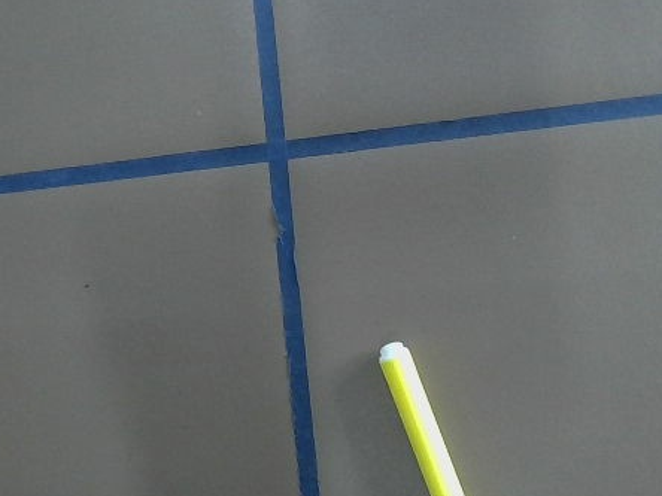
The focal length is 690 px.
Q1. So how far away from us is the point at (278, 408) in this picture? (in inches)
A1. The point at (278, 408) sits about 14.0 in away.

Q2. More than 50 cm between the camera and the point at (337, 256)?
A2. No.

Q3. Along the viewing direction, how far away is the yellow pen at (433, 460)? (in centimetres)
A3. Close to 33.8 cm.

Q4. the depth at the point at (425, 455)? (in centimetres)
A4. It's about 33.9 cm away.

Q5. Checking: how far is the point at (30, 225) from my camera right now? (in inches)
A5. Looks like 14.5 in.

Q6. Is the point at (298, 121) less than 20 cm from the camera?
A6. No.

